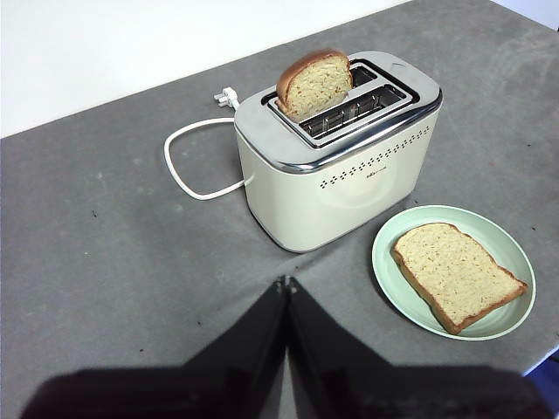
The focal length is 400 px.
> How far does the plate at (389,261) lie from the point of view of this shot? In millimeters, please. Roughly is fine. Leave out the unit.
534
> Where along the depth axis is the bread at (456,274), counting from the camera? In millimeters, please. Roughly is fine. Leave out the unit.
502
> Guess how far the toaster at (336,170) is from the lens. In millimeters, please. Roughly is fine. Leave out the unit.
437
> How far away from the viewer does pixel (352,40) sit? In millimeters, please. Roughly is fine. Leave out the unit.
926
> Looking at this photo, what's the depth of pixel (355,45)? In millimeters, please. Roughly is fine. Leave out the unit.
911
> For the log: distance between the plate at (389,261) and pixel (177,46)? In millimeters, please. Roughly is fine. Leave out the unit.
603
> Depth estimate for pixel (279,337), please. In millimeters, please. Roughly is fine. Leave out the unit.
109
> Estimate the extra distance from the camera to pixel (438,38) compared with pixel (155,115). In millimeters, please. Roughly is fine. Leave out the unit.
142
